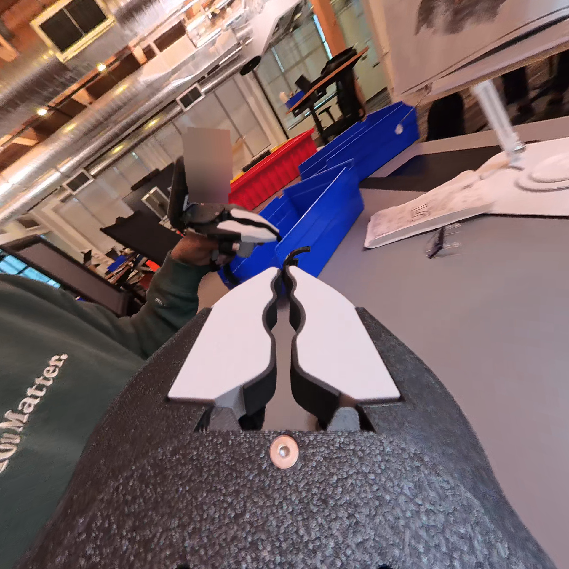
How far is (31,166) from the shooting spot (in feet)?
13.782

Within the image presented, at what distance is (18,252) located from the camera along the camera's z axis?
1.948ft

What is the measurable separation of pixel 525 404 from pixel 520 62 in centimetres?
29.5

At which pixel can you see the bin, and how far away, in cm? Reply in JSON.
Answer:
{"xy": [323, 221], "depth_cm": 41.6}

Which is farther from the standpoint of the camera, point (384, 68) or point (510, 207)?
point (384, 68)

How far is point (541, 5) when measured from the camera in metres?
0.179

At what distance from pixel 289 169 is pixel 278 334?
2.254 feet

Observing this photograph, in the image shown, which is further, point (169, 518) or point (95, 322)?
point (95, 322)

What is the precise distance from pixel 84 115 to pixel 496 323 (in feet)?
20.102

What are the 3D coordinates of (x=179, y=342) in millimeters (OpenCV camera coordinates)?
(-35, 19, 80)

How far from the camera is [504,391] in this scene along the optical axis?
6.70 inches

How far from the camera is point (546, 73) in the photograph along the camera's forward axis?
2.019m

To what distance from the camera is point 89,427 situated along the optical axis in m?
0.230

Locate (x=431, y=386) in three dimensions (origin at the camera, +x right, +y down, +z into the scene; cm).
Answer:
(4.1, 2.9, 6.7)

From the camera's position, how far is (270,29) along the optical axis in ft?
14.168

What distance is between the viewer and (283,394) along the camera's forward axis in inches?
10.75

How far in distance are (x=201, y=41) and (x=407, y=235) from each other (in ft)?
19.176

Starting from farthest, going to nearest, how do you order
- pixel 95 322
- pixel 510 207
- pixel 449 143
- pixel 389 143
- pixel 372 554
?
pixel 389 143, pixel 449 143, pixel 95 322, pixel 510 207, pixel 372 554
